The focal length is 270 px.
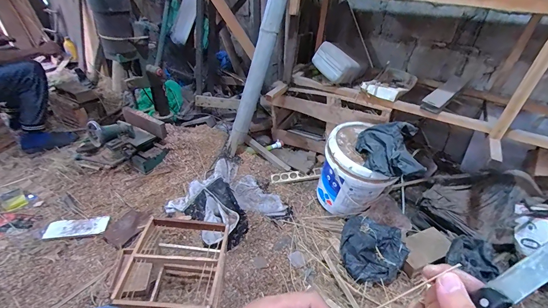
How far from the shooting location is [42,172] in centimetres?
129.4

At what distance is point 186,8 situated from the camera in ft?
7.421

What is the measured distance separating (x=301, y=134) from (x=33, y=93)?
1.371 m

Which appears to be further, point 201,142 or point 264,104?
point 264,104

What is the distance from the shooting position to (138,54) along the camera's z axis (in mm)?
1095

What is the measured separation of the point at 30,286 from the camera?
2.942ft

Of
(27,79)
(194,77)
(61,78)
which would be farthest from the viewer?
(61,78)

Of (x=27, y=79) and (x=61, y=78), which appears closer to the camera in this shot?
(x=27, y=79)

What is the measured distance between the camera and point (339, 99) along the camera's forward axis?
1232 millimetres

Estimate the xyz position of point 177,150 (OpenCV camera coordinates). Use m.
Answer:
(-0.474, -0.015, 1.336)

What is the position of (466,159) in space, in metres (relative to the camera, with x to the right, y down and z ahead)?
(1.063, 0.031, 1.492)

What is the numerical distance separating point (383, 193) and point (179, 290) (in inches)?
34.35

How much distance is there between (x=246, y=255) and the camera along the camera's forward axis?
1.029 m

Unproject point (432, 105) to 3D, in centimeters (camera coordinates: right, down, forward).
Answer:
(59.9, -18.4, 102.3)

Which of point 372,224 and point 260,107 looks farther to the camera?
point 260,107

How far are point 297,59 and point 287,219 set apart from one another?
3.436 ft

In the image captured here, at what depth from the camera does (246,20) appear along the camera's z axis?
1.971 meters

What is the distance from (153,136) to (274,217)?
2.288 ft

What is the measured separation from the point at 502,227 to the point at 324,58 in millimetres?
989

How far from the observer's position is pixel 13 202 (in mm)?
1137

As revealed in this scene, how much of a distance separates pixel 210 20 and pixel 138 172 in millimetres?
1092

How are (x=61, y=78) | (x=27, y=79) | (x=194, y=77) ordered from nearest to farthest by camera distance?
(x=27, y=79)
(x=194, y=77)
(x=61, y=78)

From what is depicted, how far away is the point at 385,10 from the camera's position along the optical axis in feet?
4.804
